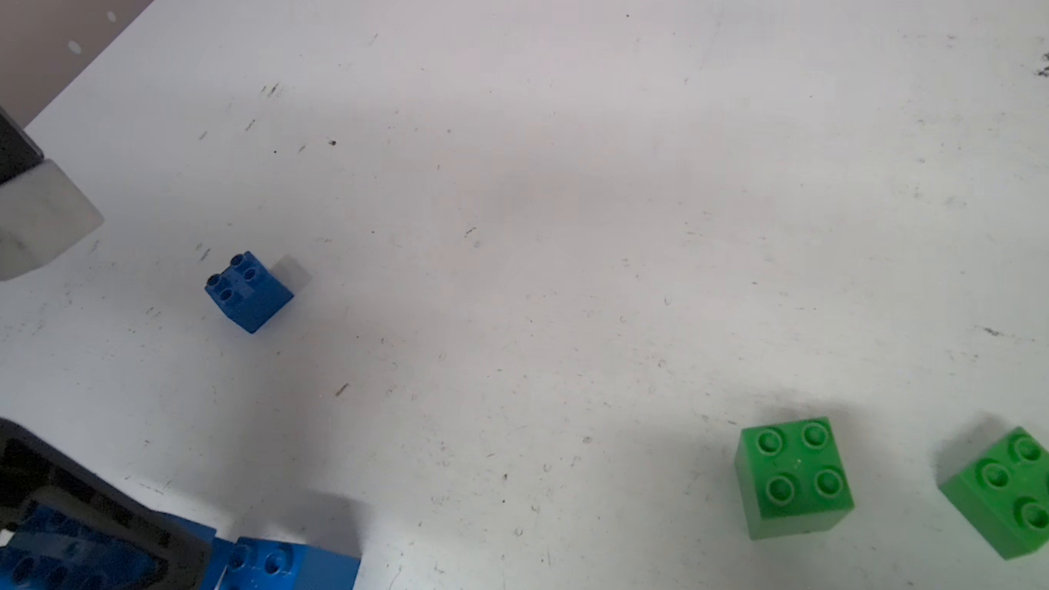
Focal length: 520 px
Does the blue brick near (246, 293) span more than 8 centimeters in width? Yes or no?
No.

Right or left? Which way must the blue brick near (246, 293) be moved for it to appear horizontally centred in the photo?
Right.

